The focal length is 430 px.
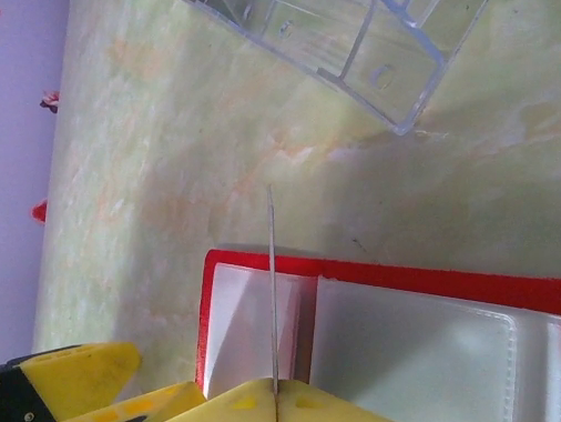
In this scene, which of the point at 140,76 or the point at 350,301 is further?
the point at 140,76

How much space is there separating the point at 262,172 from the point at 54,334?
14.86 inches

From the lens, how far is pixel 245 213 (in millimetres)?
188

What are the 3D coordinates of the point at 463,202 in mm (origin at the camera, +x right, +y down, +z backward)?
(46, -2, -111)

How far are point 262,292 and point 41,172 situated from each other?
612mm

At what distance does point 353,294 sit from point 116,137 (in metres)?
0.29

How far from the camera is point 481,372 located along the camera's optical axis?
9.8 centimetres

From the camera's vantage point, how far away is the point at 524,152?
10.1 cm

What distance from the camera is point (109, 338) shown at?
0.31 metres

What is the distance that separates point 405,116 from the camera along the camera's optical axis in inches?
5.09

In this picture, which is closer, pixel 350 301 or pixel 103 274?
pixel 350 301

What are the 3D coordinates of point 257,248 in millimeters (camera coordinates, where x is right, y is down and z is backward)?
(-9, 15, -177)

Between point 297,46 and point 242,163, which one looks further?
point 242,163

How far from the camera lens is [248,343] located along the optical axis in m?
0.17

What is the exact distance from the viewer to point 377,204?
0.434 ft

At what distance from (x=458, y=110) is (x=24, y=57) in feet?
2.38

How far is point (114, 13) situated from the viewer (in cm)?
41.3
